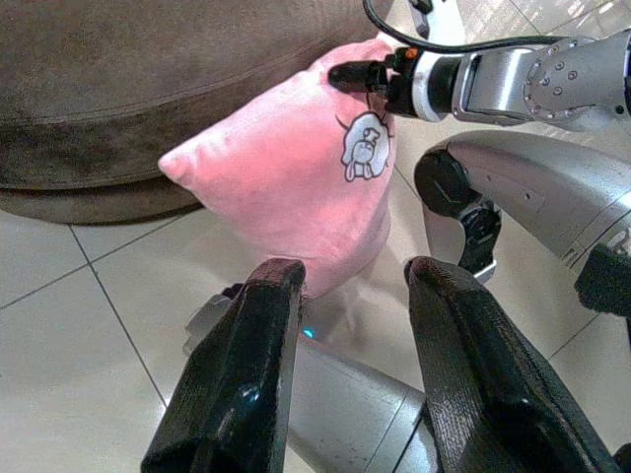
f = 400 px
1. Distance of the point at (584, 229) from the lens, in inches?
Estimated at 12.9 in.
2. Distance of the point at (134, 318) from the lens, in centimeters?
It's about 63.3 cm away.
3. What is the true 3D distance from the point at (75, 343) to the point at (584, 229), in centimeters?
They're about 67.4 cm apart.
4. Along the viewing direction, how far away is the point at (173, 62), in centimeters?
About 35.8 cm from the camera.
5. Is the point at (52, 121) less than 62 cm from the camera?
Yes.
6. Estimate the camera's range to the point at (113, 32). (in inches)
Close to 13.3 in.
